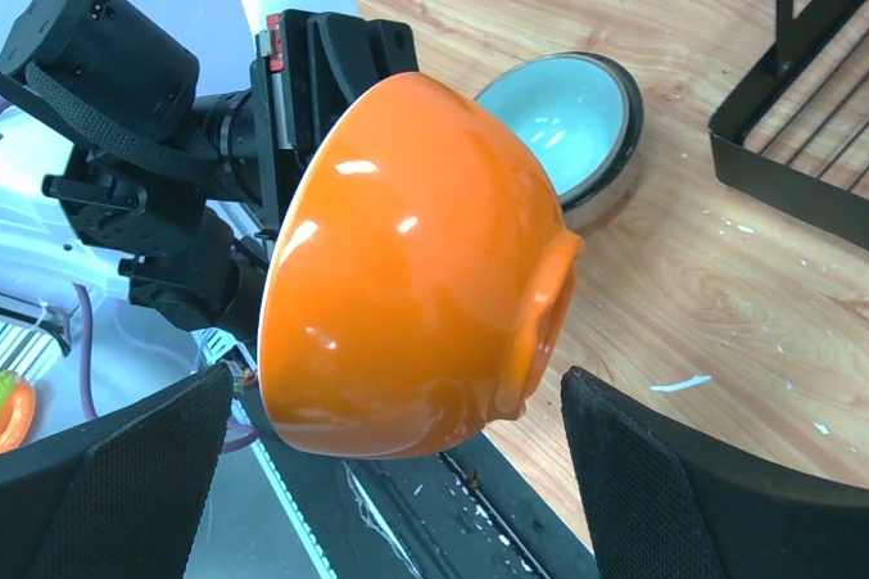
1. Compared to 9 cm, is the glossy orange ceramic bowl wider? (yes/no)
no
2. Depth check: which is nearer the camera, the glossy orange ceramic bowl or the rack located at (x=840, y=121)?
glossy orange ceramic bowl
